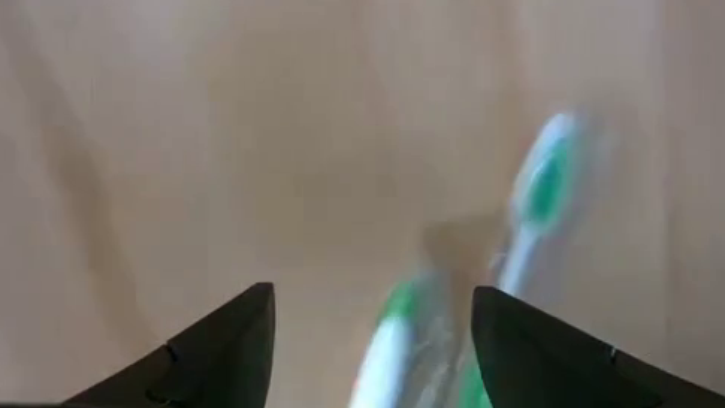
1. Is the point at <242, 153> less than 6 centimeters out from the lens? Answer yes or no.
no
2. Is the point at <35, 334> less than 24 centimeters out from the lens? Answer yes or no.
yes
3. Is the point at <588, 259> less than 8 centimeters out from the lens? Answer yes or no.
no
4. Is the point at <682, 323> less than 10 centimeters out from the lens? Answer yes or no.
no
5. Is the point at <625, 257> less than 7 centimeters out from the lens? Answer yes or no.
no
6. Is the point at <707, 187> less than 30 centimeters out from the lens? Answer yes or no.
yes
